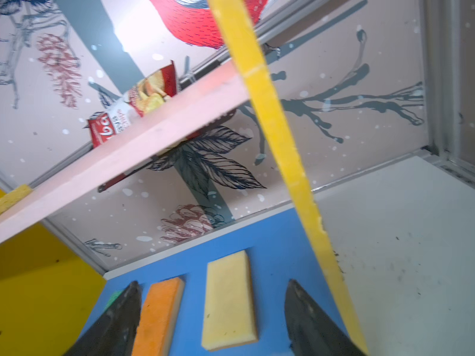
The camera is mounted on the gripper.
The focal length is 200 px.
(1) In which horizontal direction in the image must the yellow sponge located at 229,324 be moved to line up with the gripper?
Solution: left
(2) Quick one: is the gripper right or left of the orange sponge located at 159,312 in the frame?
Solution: right
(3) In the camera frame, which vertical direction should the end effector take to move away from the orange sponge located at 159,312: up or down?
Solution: up
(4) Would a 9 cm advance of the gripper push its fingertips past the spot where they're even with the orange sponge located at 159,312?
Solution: no
